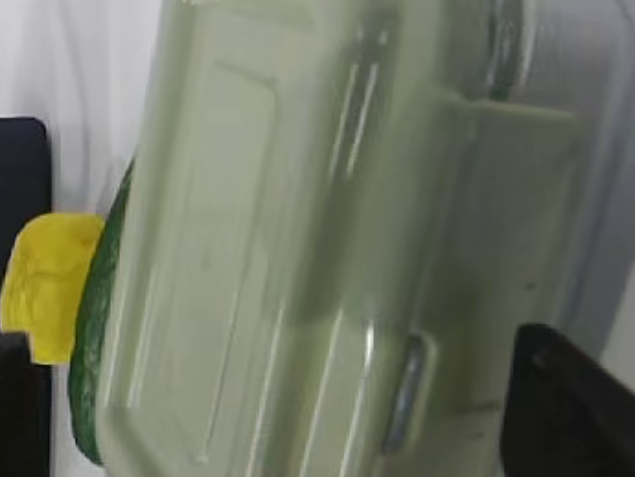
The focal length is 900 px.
Q1. does the camera sit more than 200 mm from pixel (19, 293)
A1. Yes

Q2. Say whether pixel (69, 11) sits closer to the lens than the box located at (326, 253) does.
A2. No

Q3. For this image, determine the depth of pixel (496, 129). Answer in a sentence.
A3. The scene depth at pixel (496, 129) is 121 mm.

Q4. camera to pixel (508, 229) distance pls
Answer in a sentence.
A4. The distance between the lens and pixel (508, 229) is 131 mm.

Q5. Is the gap between the camera and pixel (580, 476) smaller than 210 mm?
A5. Yes

Q6. From the camera, how far is pixel (415, 273)? Answer in a sentence.
A6. The camera is separated from pixel (415, 273) by 126 mm.

Q7. Tell me the distance between the camera and pixel (236, 295). Answer in a sentence.
A7. Pixel (236, 295) has a depth from the camera of 153 mm.

Q8. In three-dimensional space, how far apart are pixel (415, 273) and the box located at (326, 253)? Answer in a sentence.
A8. Pixel (415, 273) and the box located at (326, 253) are 14 mm apart.

